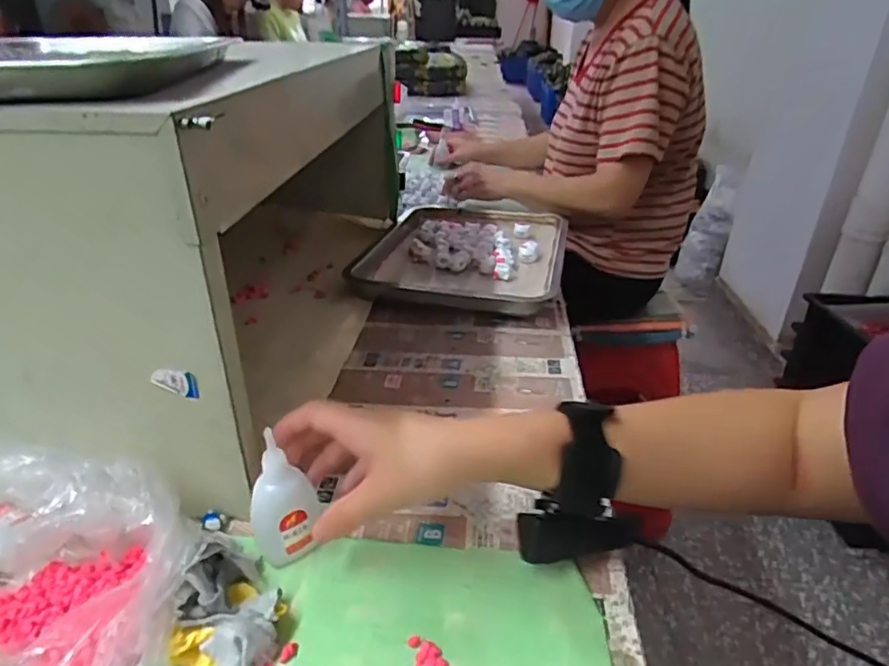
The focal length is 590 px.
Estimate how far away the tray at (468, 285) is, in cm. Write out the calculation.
Edges: (347, 266), (559, 292)
True span ≈ 27.6 cm
Span in the image = √((559 - 347)² + (292 - 266)²) = 214 px
Depth = focal length · true span / span in the image = 590 · 27.6 / 214 = 76.1 cm
